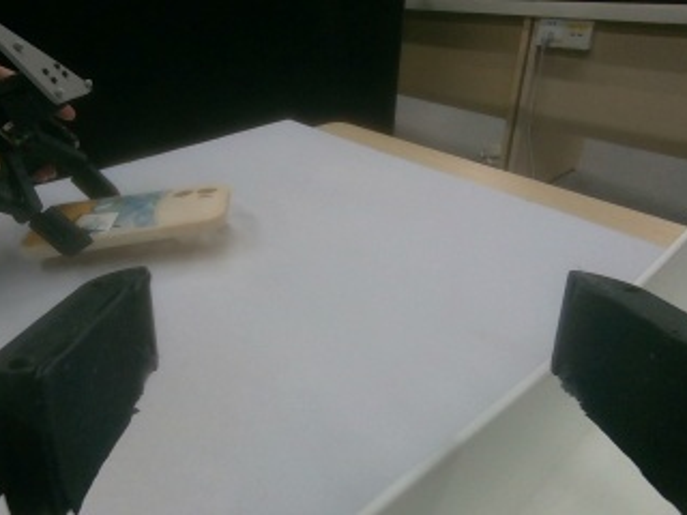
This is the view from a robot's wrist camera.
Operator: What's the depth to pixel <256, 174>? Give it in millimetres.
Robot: 529 millimetres
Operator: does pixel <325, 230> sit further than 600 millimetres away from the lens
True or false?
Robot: false
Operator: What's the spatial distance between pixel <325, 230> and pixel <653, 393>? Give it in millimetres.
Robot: 353 millimetres
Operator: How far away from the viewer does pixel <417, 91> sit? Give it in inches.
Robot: 81.3 inches
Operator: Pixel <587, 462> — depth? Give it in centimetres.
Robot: 22.2 centimetres
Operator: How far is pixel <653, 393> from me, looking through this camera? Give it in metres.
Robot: 0.075 metres
